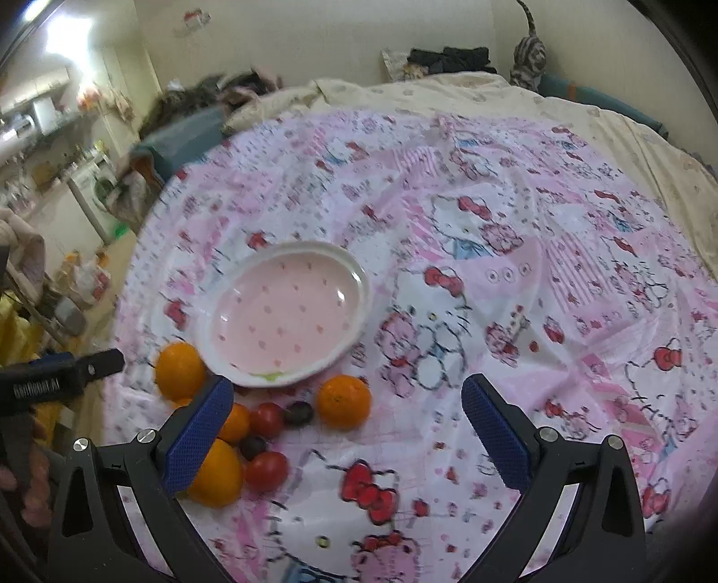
(1) From this vantage point, how far off is point 286,350?
Solution: 273 millimeters
(2) Depth estimate for point 408,498, please.
Solution: 147 millimeters
(3) Taking depth into account, what's the distance between point 293,532 and point 491,216?
Solution: 414 millimeters
(4) Distance, point 408,498 to point 505,115?
Solution: 1030 millimeters
(5) Point 234,80 is how far from the camera?
Solution: 933 millimeters
(6) Now find how far point 234,80 is from point 286,350.
Solution: 1374 millimeters
(7) Distance of point 548,203 from the lens?
Solution: 321 millimeters
